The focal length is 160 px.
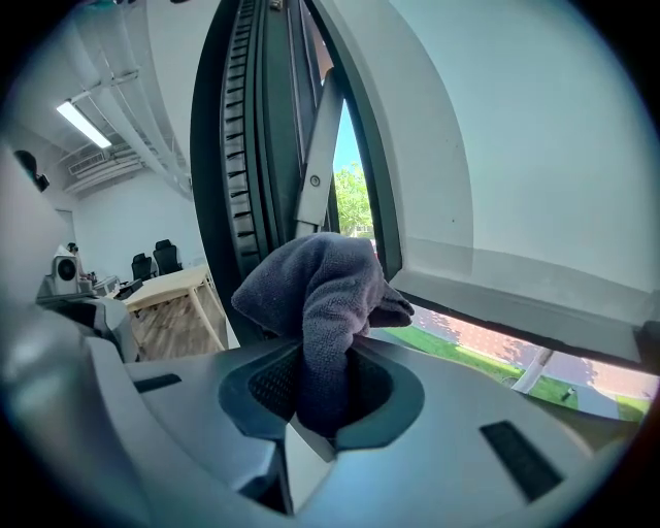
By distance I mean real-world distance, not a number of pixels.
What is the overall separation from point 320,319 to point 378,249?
0.466ft

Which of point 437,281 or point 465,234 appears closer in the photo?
point 465,234

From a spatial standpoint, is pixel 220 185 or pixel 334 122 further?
pixel 334 122

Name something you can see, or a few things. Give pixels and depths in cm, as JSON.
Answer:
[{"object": "cloth", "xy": [319, 285], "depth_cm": 9.5}]

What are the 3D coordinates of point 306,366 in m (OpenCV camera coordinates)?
(-0.012, 0.058, 0.076)

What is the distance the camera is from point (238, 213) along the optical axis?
10.2 cm

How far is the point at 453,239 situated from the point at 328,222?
5.91 inches

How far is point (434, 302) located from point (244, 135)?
0.766 ft

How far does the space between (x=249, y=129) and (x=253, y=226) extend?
0.07 metres

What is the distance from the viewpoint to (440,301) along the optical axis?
14.8cm

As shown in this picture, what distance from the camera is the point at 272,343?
0.08 meters

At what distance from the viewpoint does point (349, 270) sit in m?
0.10

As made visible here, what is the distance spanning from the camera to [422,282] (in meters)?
0.18

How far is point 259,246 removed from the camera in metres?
0.11

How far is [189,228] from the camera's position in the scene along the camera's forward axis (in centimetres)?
260.6

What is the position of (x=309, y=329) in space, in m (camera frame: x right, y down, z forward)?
(-0.010, 0.038, 0.081)

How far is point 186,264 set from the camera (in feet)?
8.92

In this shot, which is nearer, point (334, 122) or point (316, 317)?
point (316, 317)
